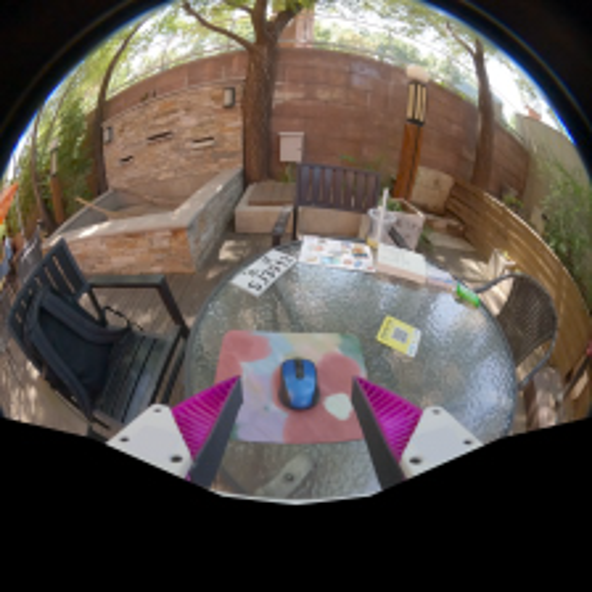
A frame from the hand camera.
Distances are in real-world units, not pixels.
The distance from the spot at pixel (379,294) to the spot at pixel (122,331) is 920mm.
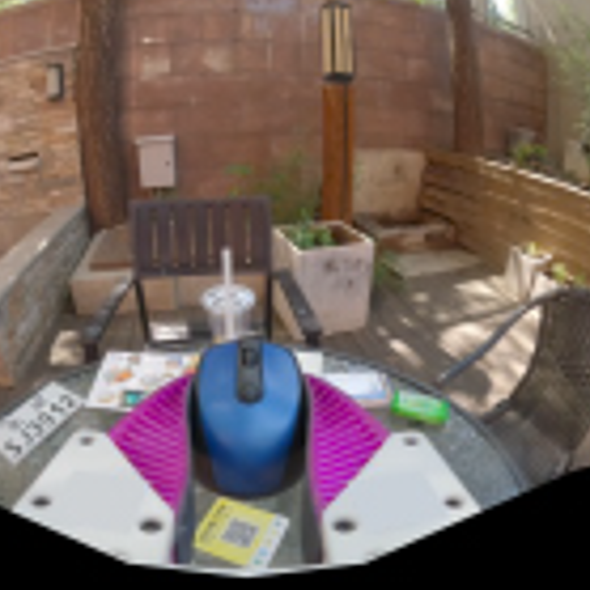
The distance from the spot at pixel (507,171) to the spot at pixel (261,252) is 2257mm.
